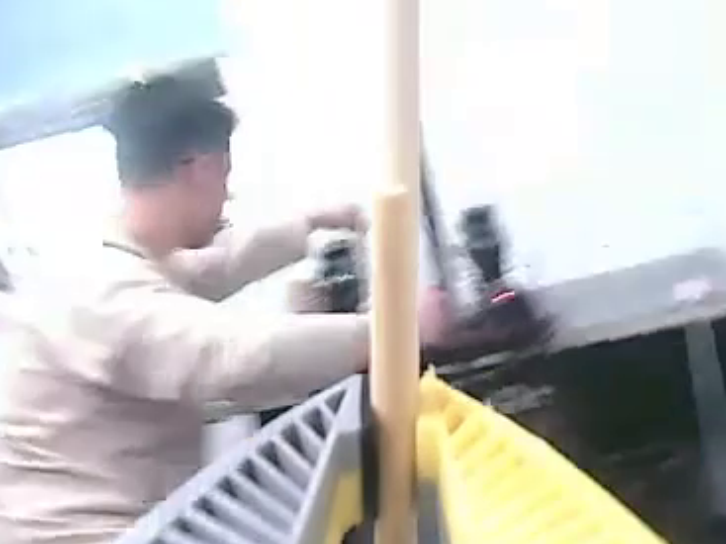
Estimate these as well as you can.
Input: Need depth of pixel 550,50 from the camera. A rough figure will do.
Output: 155cm
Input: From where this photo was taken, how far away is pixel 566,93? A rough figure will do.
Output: 154cm
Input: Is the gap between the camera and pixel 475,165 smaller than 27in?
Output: nope
